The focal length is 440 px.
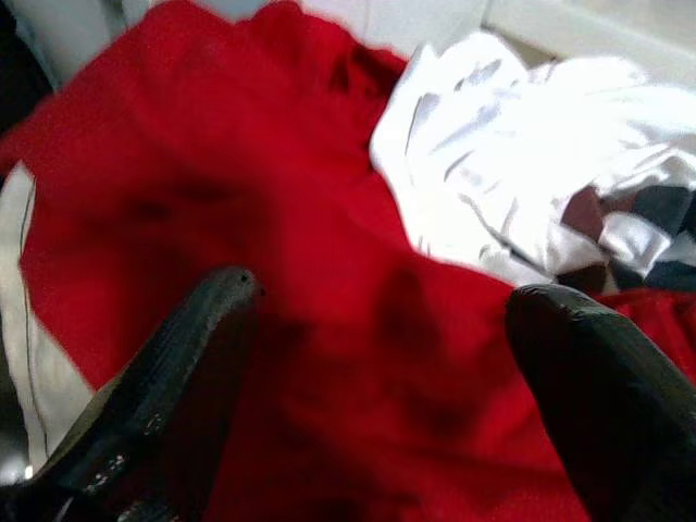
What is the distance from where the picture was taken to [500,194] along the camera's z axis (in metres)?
0.208

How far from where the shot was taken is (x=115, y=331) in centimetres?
14.6

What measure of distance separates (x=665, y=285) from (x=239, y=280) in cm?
19.8

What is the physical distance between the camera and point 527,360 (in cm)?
9.6

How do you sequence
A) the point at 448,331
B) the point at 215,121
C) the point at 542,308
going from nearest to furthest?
the point at 542,308
the point at 448,331
the point at 215,121

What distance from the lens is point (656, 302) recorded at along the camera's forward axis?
5.45 inches

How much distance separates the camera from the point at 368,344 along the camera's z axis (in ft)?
0.458

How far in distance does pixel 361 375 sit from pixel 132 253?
8.8 cm

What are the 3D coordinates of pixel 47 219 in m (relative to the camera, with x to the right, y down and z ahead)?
(-0.118, -0.014, 0.174)

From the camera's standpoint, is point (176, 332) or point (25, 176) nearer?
point (176, 332)

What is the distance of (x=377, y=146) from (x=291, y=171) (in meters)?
0.049

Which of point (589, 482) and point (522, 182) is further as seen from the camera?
point (522, 182)

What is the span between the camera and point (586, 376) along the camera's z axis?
7.2 cm

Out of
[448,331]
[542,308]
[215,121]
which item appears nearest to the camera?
[542,308]

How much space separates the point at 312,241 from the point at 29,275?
0.331ft

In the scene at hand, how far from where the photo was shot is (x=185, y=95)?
178mm

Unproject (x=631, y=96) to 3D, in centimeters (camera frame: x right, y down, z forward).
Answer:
(14.1, -7.7, 21.3)

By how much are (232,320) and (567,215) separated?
0.188m

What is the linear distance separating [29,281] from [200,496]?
0.125 metres

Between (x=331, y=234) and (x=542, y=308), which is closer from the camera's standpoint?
(x=542, y=308)

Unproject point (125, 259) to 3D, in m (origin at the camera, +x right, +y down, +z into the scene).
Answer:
(-0.074, 0.002, 0.149)

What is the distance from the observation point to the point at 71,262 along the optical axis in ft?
0.501

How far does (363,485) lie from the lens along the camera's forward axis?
11.7 cm
